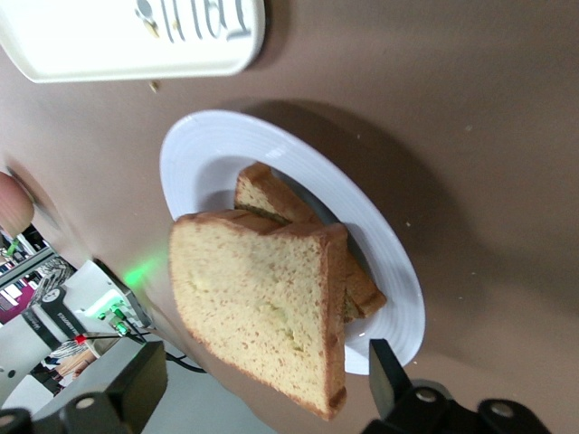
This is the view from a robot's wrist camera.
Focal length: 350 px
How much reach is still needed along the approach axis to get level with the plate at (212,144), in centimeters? About 6.3 cm, forward only.
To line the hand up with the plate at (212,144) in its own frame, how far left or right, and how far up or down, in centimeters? It's 3.7 cm to the left and 9.9 cm up in the gripper's frame.
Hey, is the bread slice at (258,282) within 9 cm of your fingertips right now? yes
